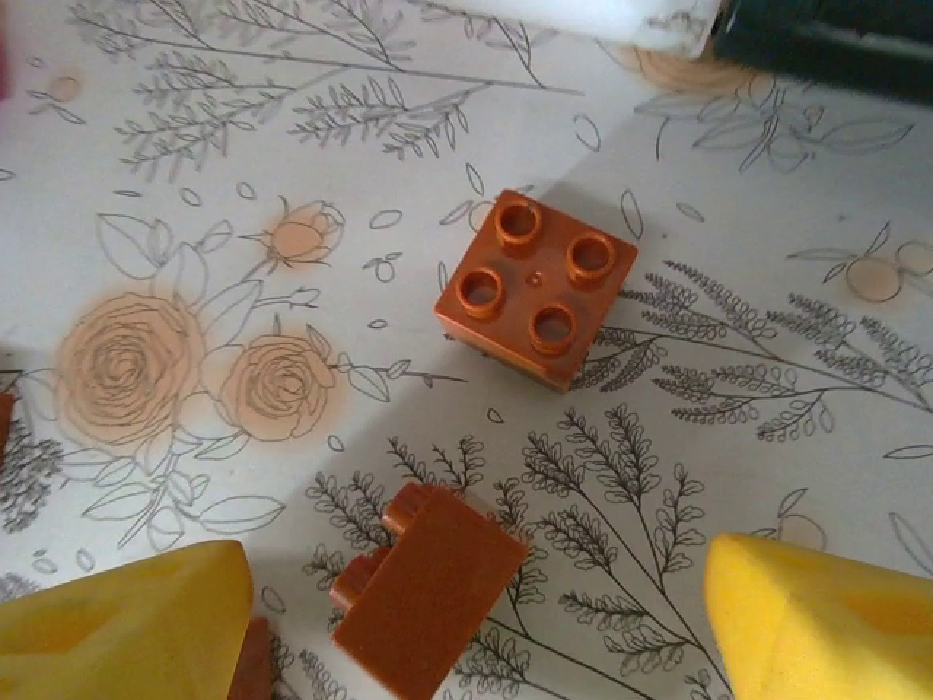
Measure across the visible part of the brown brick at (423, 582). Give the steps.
True span ≈ 3.1 cm
Edges: (363, 668), (475, 508)
Apparent span = √((475 - 363)² + (668 - 508)²) = 195 px
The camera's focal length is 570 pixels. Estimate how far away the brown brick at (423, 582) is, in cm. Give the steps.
Distance from the camera = focal length × true span / apparent span = 570 × 3.1 / 195 = 9.1 cm
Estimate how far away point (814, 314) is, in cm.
12.7
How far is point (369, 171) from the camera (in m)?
0.148
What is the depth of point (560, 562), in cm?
12.2
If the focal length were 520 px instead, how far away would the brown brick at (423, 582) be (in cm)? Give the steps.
Distance from the camera = focal length × true span / apparent span = 520 × 3.1 / 195 = 8.3 cm
